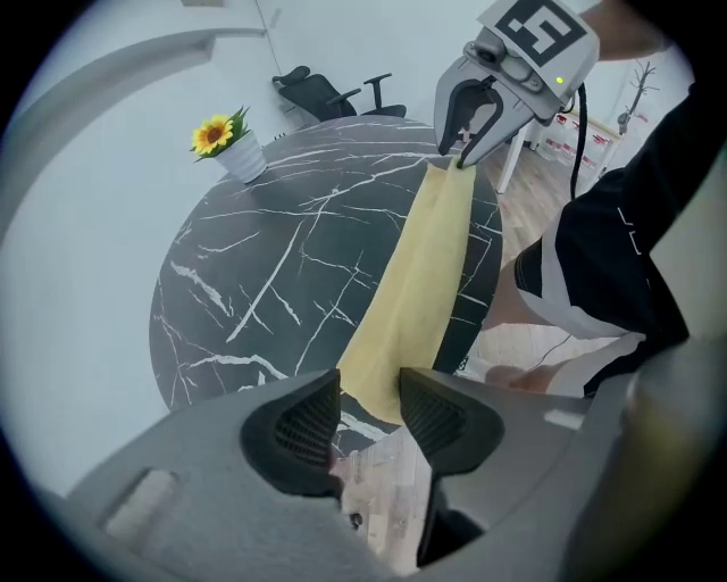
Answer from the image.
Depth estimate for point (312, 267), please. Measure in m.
Roughly 0.18 m from the viewpoint.
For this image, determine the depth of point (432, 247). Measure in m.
That's 0.15 m.
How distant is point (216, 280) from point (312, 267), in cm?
Close to 18 cm.
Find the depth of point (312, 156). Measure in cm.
The camera is 30 cm from point (312, 156).
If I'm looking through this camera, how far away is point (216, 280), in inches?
About 8 in from the camera.
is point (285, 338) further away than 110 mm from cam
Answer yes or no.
Yes
